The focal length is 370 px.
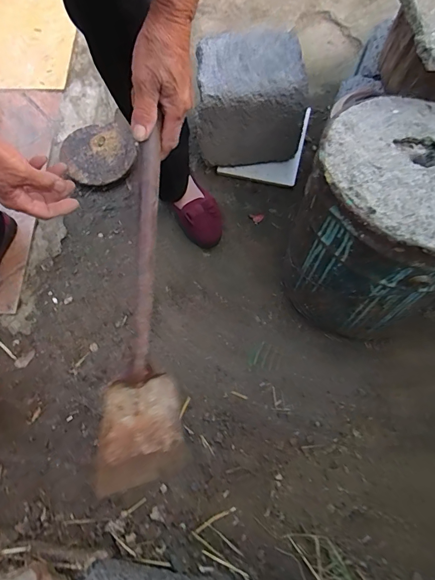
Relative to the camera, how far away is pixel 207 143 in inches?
31.10

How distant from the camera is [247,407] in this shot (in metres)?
0.706

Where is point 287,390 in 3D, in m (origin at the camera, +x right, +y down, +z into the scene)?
(0.135, 0.194, 0.715)

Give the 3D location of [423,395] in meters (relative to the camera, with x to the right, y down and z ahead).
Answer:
(0.390, 0.199, 0.702)

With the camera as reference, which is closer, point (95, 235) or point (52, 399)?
point (52, 399)

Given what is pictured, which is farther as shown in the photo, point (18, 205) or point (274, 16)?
point (274, 16)

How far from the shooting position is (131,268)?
803mm

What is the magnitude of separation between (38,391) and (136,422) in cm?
31.8

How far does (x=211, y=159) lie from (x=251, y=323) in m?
0.378

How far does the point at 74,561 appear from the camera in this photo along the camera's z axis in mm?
557

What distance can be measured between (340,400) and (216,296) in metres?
0.314

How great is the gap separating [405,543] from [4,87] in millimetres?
1306

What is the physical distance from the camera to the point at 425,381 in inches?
27.90

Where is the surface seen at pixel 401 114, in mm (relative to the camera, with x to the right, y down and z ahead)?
(264, -252, 532)

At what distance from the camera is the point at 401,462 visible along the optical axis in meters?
0.651

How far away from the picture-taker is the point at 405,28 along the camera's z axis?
0.625 meters

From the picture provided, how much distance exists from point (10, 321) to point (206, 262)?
0.414m

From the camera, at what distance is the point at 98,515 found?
0.619 meters

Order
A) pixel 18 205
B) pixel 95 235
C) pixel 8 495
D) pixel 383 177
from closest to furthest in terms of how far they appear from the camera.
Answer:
1. pixel 18 205
2. pixel 383 177
3. pixel 8 495
4. pixel 95 235

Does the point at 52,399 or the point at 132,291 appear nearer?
the point at 52,399

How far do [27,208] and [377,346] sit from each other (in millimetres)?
640

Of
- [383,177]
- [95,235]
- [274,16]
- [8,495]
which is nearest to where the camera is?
[383,177]

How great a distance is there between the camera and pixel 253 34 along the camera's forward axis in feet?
2.492
